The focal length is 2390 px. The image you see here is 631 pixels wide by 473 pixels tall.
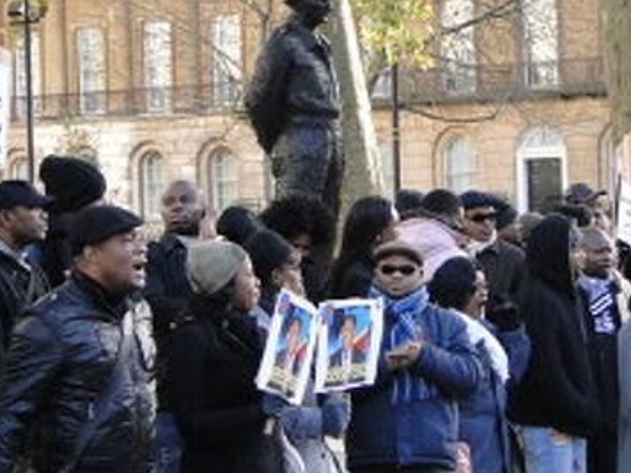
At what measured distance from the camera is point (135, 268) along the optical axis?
7.88 m

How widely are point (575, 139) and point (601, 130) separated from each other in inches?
48.0

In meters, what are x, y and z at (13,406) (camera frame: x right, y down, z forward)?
(-0.96, 0.54, 7.65)

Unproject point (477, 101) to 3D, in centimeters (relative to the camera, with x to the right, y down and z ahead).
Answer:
(452, -376, 6660)

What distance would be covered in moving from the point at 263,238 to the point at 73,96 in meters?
67.6

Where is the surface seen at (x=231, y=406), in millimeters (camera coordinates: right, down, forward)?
(-310, 626, 8792)

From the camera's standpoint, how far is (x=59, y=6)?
75597 mm

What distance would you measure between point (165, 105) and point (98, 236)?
6749cm

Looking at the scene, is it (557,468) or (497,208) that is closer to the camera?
(557,468)

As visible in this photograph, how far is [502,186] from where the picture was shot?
69.5m

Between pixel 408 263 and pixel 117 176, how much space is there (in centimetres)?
6699

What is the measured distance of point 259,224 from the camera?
35.4 feet

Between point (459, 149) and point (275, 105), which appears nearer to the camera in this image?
point (275, 105)

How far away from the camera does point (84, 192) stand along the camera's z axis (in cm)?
1013

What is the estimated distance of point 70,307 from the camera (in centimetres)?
779

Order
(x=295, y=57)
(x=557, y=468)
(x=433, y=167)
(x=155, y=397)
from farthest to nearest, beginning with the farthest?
(x=433, y=167) > (x=295, y=57) > (x=557, y=468) > (x=155, y=397)

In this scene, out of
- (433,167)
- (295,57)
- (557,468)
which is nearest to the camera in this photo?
(557,468)

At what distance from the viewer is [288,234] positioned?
10893 millimetres

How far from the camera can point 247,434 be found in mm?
8812

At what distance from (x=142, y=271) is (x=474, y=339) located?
2.68 metres

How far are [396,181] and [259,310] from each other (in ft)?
145

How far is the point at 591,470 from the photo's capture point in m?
12.4

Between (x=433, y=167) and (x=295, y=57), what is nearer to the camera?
(x=295, y=57)
